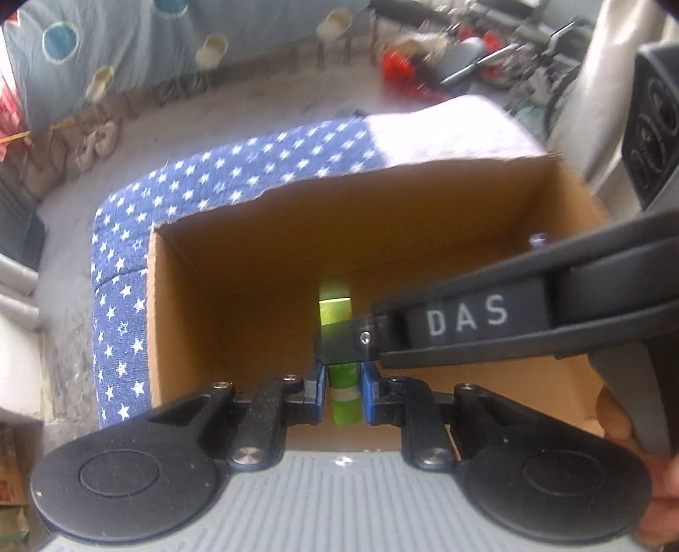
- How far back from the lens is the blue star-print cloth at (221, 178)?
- ~13.2 in
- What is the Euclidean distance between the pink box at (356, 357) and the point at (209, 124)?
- No pink box in this image
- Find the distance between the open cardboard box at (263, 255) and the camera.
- ~9.1 in
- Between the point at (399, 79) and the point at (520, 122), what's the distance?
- ~22.4 in
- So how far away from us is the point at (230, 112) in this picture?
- ~49.1 in
